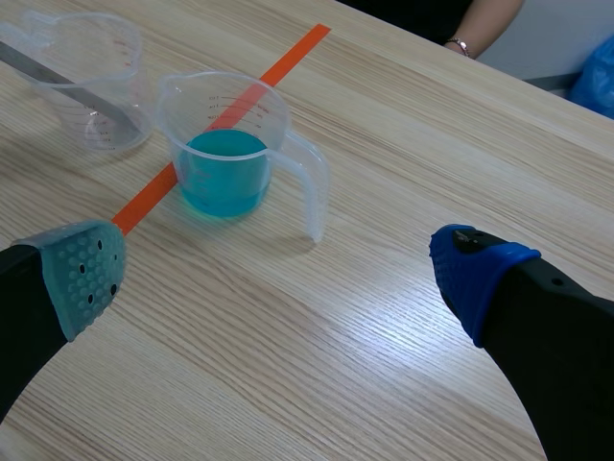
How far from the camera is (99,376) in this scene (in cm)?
25.6

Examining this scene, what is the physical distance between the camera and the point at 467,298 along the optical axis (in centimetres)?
9.6

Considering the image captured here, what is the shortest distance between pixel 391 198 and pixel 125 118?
24.7 centimetres

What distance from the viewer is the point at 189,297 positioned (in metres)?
0.291

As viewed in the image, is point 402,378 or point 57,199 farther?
point 57,199

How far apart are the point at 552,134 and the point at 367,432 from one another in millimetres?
393

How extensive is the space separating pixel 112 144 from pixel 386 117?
277 millimetres

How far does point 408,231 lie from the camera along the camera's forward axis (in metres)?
0.346

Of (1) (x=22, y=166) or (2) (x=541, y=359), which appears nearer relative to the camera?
(2) (x=541, y=359)

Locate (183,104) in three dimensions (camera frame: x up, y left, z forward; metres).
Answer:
(0.097, 0.100, 0.291)

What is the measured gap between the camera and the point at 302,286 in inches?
12.09

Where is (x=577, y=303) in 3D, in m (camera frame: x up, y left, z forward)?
(-0.013, -0.047, 0.066)

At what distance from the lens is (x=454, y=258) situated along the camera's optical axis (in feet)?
0.328

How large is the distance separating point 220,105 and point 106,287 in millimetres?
240

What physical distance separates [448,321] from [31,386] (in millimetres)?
308

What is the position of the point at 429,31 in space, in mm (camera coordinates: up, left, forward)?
(344, -203, 648)

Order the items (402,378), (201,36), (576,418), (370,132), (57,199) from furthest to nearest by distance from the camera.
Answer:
(201,36), (370,132), (57,199), (402,378), (576,418)

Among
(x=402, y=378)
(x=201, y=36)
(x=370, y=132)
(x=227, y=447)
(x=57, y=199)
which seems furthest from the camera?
(x=201, y=36)

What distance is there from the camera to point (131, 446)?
9.42 inches

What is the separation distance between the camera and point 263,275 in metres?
0.308

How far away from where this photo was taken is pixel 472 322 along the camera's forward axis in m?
0.096

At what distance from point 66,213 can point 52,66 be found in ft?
0.411

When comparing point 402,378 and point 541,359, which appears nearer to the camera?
point 541,359
